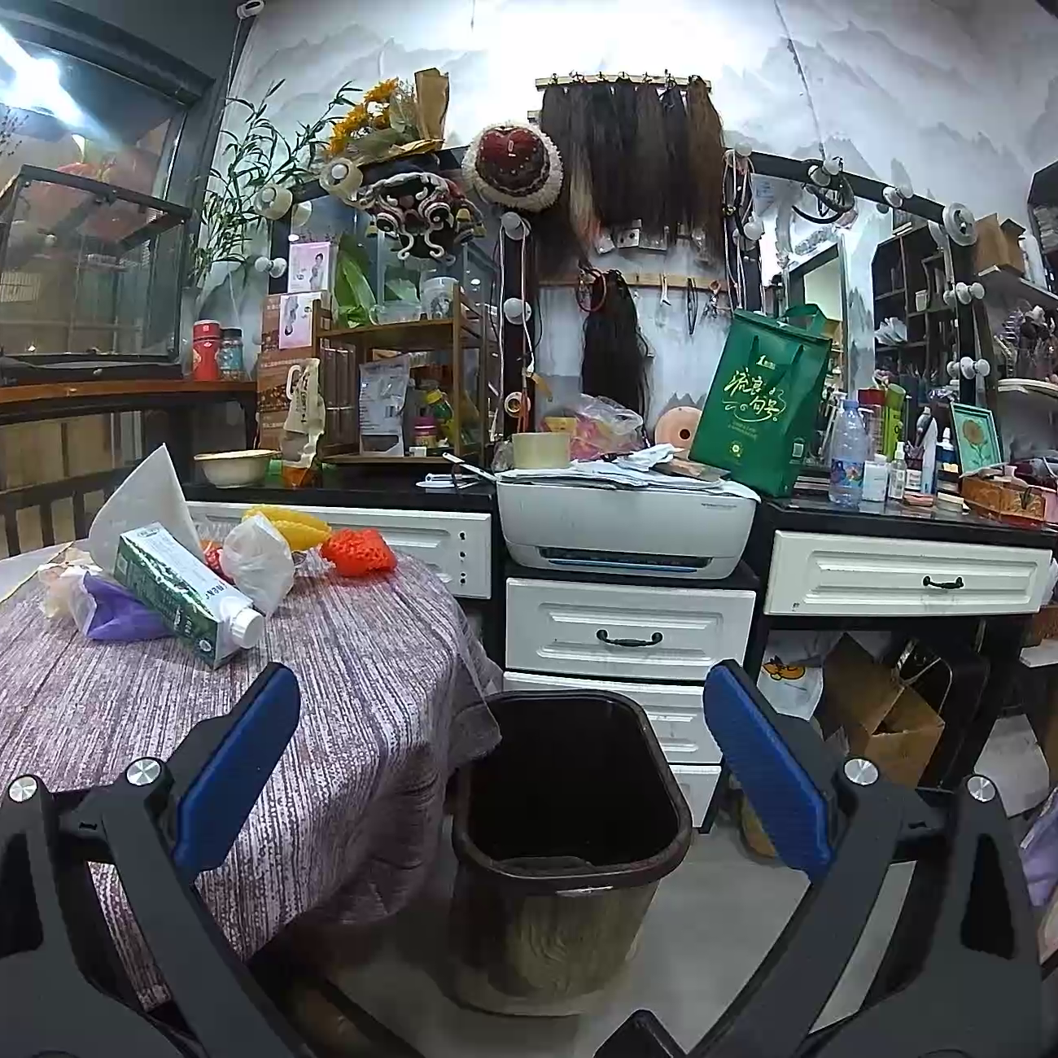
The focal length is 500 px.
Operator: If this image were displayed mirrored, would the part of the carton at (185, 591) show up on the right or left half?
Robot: right
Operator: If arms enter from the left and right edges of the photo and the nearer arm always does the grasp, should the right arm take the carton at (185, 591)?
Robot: no
